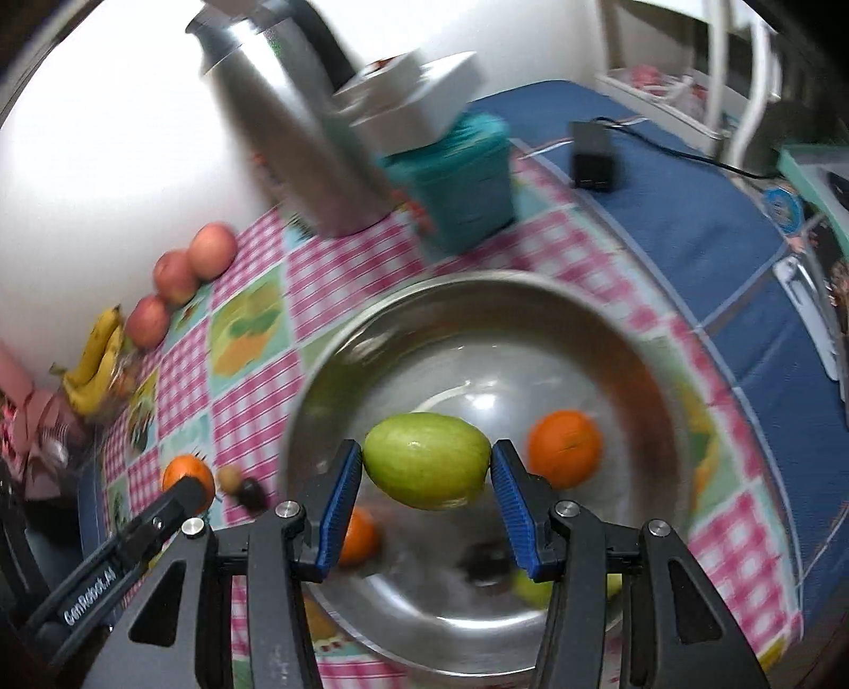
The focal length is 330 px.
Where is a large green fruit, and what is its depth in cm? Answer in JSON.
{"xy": [429, 460], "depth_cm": 11.1}
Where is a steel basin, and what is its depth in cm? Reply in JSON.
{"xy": [496, 350], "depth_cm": 20.2}
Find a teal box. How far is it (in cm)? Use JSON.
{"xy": [455, 183], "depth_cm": 17.9}
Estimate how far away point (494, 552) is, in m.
0.144
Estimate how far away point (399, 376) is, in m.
0.217
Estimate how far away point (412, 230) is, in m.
0.269
